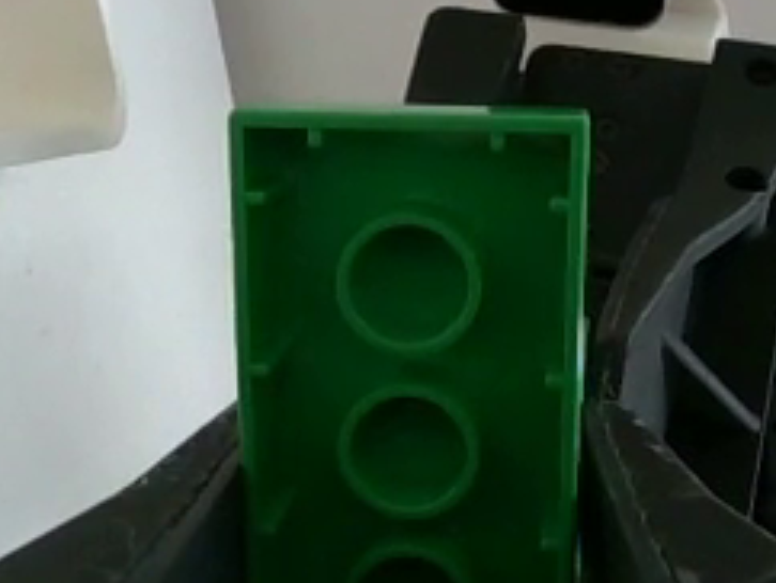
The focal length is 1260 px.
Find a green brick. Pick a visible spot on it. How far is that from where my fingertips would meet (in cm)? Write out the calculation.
Where the fingertips would meet: pixel (451, 423), depth ≈ 14.9 cm
Green brick: pixel (412, 238), depth ≈ 11.7 cm
Forward = object depth - fingertip depth = 11.7 - 14.9 = -3.2 cm
Right of the fingertips ≈ -0.2 cm
Down from the fingertips ≈ -2.1 cm
Straight-line distance = sqrt(forward^2 + right^2 + down^2) = sqrt((-3.2)^2 + (-0.2)^2 + (-2.1)^2) = 3.8 cm
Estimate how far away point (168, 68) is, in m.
0.611
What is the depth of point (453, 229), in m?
0.112
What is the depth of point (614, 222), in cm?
24.9
